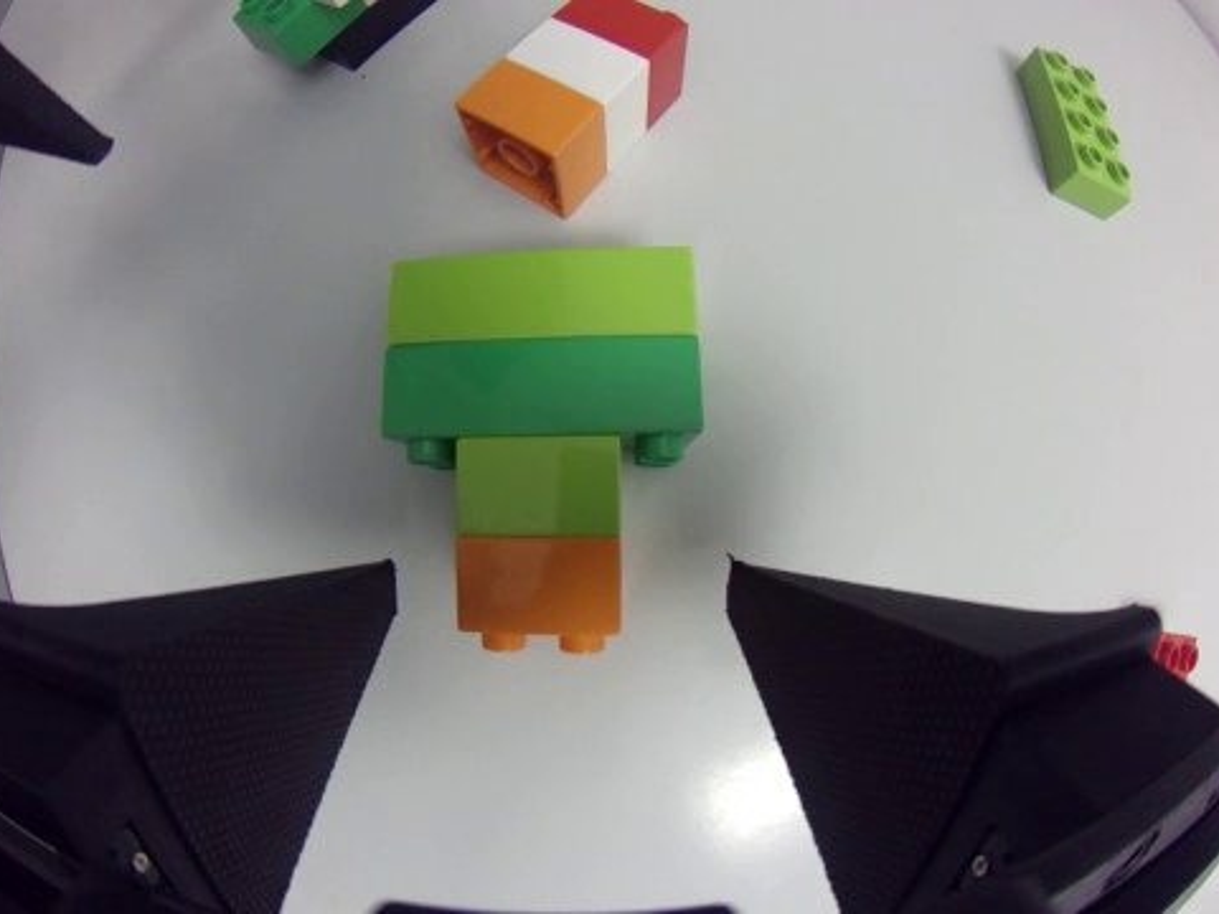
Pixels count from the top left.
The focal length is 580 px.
the lime brick located at (537, 483) est. width	0.018 meters
length (the orange brick located at (537, 582))	0.030 meters
lens-to-orange brick located at (537, 582) distance	0.105 meters
the lime brick located at (537, 483) z distance from camera	0.108 meters
larger item between the lime brick located at (537, 483) and the green brick located at (605, 290)	the green brick
the green brick located at (605, 290) observed depth	0.111 meters
